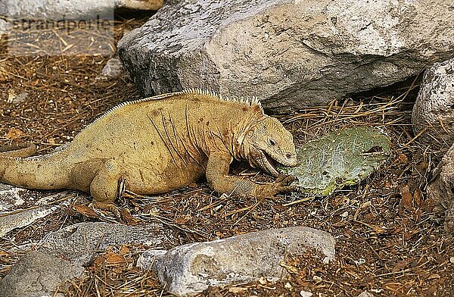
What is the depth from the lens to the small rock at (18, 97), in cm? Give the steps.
Opposite edges: (7, 97), (27, 96)
True size across the view ≈ 21.1 cm
Size in pixels = sqrt((27 - 7)^2 + (97 - 96)^2) = 20 px
Focal length ≈ 650 px
Depth = focal length * true size / size in pixels = 650 * 21.1 / 20 = 685.8 cm
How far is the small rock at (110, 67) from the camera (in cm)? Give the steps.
Opposite edges: (100, 73), (124, 73)
True size across the view ≈ 27.8 cm
Size in pixels = 124 - 100 = 24 px
Depth = focal length * true size / size in pixels = 650 * 27.8 / 24 = 752.9 cm
